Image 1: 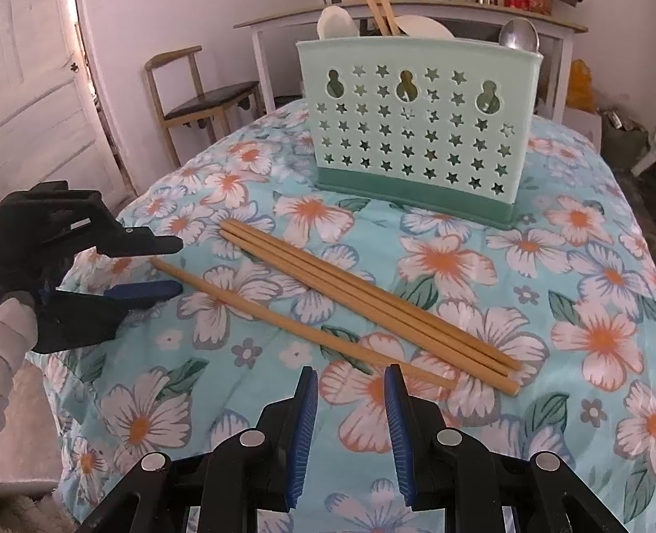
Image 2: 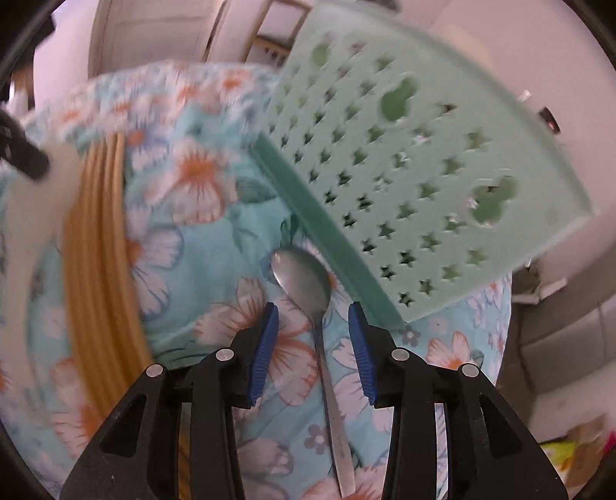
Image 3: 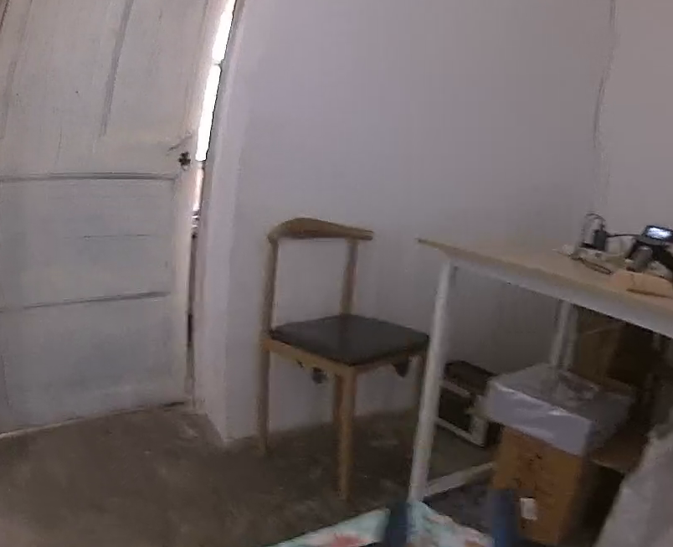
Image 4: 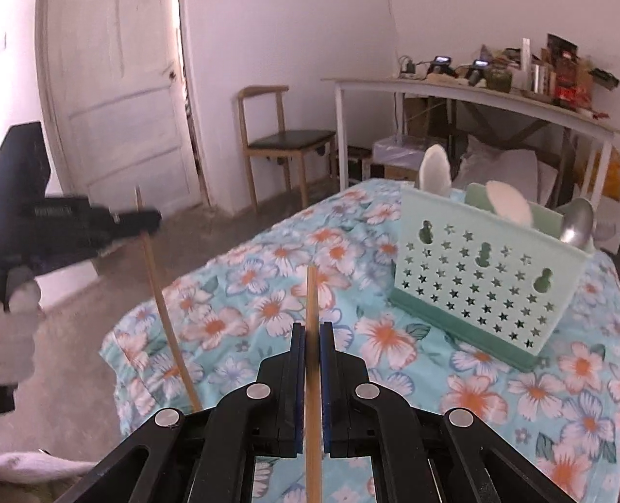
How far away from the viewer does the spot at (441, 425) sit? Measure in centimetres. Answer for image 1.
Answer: 7.8
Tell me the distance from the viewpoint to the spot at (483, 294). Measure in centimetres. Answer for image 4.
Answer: 23.0
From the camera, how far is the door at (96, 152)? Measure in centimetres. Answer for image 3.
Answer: 143.5
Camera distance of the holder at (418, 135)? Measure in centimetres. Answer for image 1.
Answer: 21.9
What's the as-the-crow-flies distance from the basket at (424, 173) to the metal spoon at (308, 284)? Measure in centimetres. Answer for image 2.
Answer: 7.5
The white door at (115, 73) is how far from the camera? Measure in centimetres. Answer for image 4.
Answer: 107.4
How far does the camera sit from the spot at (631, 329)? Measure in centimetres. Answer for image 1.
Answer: 13.5
